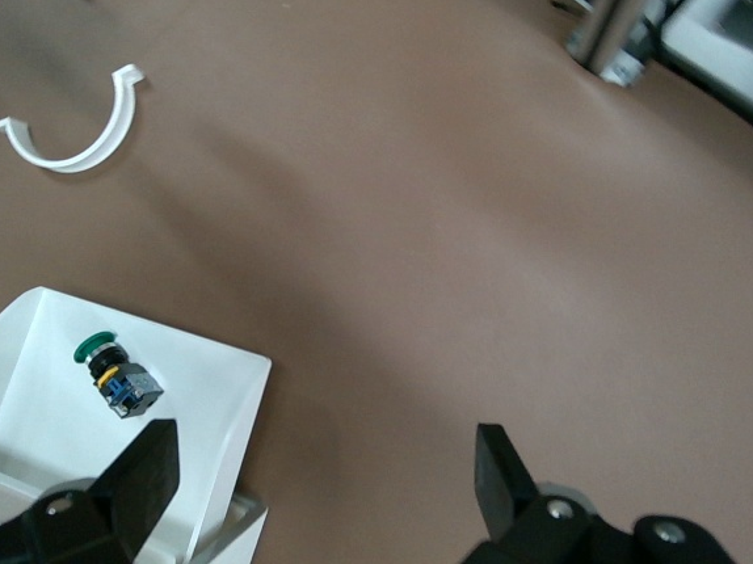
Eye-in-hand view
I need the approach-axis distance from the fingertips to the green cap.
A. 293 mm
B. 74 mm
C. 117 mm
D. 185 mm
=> A. 293 mm
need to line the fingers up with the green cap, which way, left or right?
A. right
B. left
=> B. left
